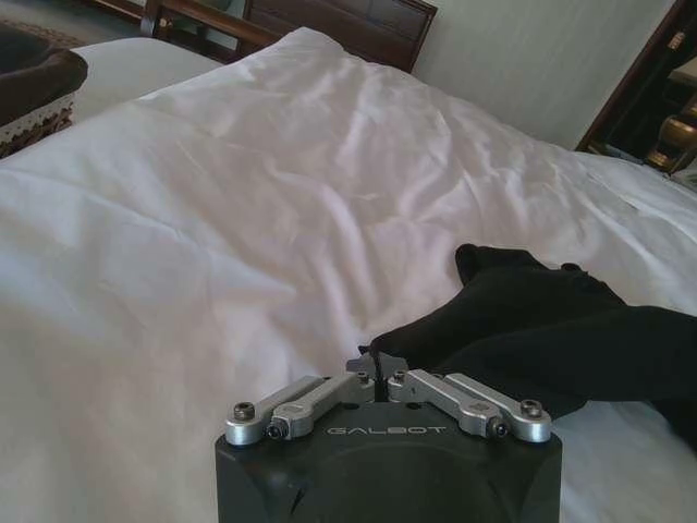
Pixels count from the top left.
Depth of pixel column 72, row 263 from the viewer?
(1) 43.9 cm
(2) 24.6 cm
Answer: (2)
Compared with pixel column 377, row 59, is pixel column 161, row 192 closer to the camera?
(1) Yes
(2) No
Answer: (1)
how far away is pixel column 254, row 45 from the camera in this shot
(1) 148.3 cm
(2) 84.7 cm
Answer: (1)
